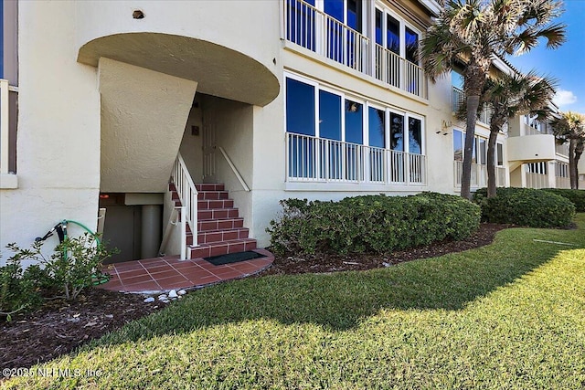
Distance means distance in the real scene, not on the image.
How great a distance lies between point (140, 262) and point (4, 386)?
3.32 m

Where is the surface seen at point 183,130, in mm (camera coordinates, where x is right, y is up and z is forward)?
(-2117, 1258, 5551)

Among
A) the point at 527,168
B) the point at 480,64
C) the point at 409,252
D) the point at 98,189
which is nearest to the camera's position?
the point at 98,189

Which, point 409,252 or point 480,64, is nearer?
point 409,252

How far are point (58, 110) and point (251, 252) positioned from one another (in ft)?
13.1

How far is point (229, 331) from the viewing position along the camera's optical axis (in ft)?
9.09

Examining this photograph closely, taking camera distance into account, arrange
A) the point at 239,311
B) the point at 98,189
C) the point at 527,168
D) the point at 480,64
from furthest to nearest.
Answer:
the point at 527,168
the point at 480,64
the point at 98,189
the point at 239,311

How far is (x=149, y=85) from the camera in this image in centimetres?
465

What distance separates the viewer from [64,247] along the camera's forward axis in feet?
11.5

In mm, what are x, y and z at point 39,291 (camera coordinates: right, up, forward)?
(-3071, -1177, 3480)

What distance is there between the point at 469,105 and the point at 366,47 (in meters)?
4.36

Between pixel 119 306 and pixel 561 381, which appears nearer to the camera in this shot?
pixel 561 381

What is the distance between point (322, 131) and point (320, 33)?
98.2 inches

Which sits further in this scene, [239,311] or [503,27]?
[503,27]

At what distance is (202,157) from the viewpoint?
27.3 ft

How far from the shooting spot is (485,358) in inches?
95.0

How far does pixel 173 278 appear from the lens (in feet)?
14.4

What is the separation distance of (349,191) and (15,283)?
22.3 ft

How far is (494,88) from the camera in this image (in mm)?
11359

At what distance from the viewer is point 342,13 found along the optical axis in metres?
8.28

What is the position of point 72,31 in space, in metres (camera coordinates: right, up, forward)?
(-3.26, 2.42, 4.24)

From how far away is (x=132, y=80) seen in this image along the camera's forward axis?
14.7ft

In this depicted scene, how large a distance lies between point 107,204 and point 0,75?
3.65m
